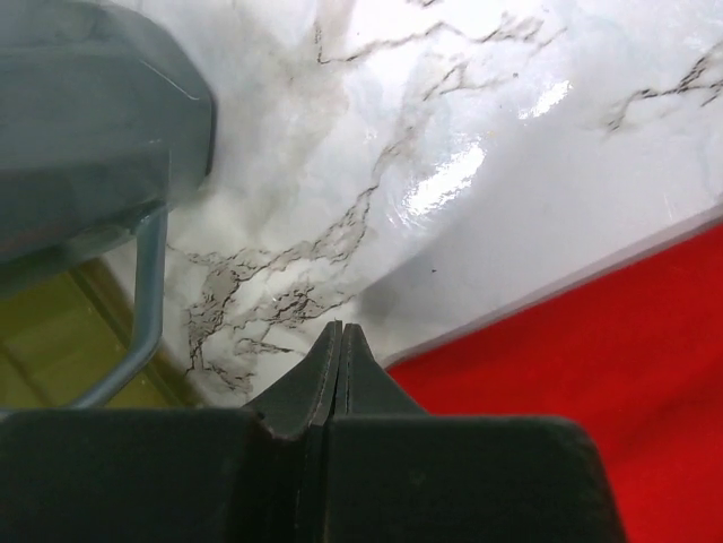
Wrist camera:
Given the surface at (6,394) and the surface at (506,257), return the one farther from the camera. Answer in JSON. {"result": "surface at (6,394)"}
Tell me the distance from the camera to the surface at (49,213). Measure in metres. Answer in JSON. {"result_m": 0.101}
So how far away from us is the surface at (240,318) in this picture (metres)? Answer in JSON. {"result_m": 0.190}
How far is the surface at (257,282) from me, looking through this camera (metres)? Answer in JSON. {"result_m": 0.177}
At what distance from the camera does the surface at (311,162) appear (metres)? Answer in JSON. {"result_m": 0.144}
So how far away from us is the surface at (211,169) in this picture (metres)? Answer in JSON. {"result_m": 0.163}
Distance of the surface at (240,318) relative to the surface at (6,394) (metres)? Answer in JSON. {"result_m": 0.085}
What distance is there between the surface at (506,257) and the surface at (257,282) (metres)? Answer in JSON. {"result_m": 0.097}
